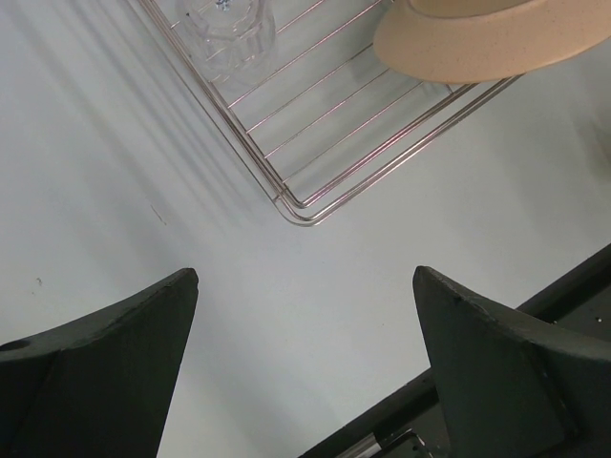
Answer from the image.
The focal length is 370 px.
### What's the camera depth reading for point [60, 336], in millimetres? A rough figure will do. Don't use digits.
Eighty-four millimetres

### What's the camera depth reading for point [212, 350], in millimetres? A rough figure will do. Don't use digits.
Three hundred ninety-nine millimetres

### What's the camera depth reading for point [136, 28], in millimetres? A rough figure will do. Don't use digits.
Three hundred sixty millimetres

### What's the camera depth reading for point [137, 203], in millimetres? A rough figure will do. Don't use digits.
Three hundred seventy-eight millimetres

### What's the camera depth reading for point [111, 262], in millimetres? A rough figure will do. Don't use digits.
Three hundred eighty millimetres

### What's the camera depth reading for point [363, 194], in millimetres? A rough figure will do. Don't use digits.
Four hundred millimetres

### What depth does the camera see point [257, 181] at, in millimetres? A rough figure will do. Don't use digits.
Three hundred eighty-eight millimetres

